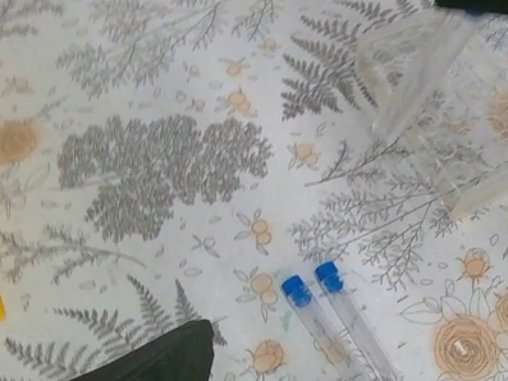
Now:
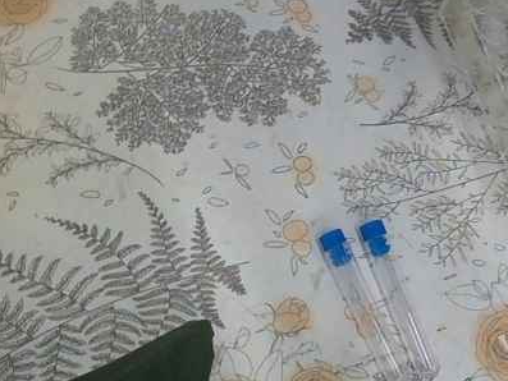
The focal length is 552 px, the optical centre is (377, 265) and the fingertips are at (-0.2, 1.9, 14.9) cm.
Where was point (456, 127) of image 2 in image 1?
[387, 170]
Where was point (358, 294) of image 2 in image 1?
[323, 328]
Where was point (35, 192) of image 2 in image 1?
[43, 292]
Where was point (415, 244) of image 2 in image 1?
[366, 277]
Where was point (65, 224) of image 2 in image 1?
[70, 313]
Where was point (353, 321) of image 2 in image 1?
[322, 351]
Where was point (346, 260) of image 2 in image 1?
[306, 300]
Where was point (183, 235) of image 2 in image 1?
[168, 305]
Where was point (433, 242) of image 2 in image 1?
[382, 272]
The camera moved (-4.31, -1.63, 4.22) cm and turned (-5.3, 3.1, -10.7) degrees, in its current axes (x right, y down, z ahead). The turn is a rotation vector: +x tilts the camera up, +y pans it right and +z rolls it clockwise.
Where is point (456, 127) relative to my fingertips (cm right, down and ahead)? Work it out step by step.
Same point in image 1: (387, 170)
Lens distortion: small
Corrected for the turn = (387, 170) rotated by (5.3, -3.1, 10.7) degrees = (380, 118)
Disparity in x = 380 - 456 = -76 px
Pixels from centre = 380 - 377 = 3 px
Depth = (focal length × move right - pixels from centre × move ahead) / disparity = (552 × (-4.31) - 3 × 4.22) / (-76) = (-2379.12 - 12.66) / (-76) = -2391.78 / (-76) = 31.5 cm
Right of the camera = (x - centre x) × depth / focal length = (456 - 377) × 31.5 / 552 = 4.5 cm
Down from the camera = (y - centre y) × depth / focal length = (127 - 265) × 31.5 / 552 = -7.9 cm
Offset = (right, down, depth) - fingertips = (4.5, -7.9, 31.5) - (-0.2, 1.9, 14.9) = (4.7, -9.8, 16.6) cm
Is that point where the fingertips would close? no
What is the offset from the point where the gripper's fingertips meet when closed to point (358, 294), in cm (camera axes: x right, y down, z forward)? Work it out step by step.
Same point in image 1: (323, 328)
Lens distortion: small
Corrected for the turn = (323, 328) rotated by (5.3, -3.1, 10.7) degrees = (287, 263)
Disparity in x = 287 - 358 = -71 px
Pixels from centre = 287 - 377 = -90 px
Depth = (focal length × move right - pixels from centre × move ahead) / disparity = (552 × (-4.31) - (-90) × 4.22) / (-71) = (-2379.12 - (-379.8)) / (-71) = -1999.32 / (-71) = 28.2 cm
Right of the camera = (x - centre x) × depth / focal length = (358 - 377) × 28.2 / 552 = -1.0 cm
Down from the camera = (y - centre y) × depth / focal length = (294 - 265) × 28.2 / 552 = 1.5 cm
Offset = (right, down, depth) - fingertips = (-1.0, 1.5, 28.2) - (-0.2, 1.9, 14.9) = (-0.8, -0.4, 13.3) cm
Is that point where the fingertips would close? no
